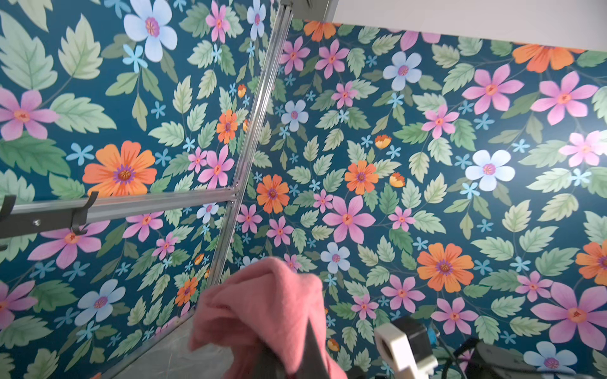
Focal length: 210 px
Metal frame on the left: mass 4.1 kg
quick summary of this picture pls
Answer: A pink cloth is held up in front of walls covered in dark teal floral wallpaper, with a metal frame on the left.
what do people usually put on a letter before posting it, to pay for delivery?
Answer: A postage stamp
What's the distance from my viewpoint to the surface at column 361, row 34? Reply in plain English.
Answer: Estimated at 560 mm.
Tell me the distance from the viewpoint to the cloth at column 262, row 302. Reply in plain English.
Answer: The camera is 76 mm from the cloth at column 262, row 302.
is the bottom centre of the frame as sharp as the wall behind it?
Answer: No, the bottom centre looks softer and blurrier than the patterned wall.
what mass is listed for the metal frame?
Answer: 4.1 kg
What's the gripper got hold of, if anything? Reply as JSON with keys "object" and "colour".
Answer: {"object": "cloth", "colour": "pink"}
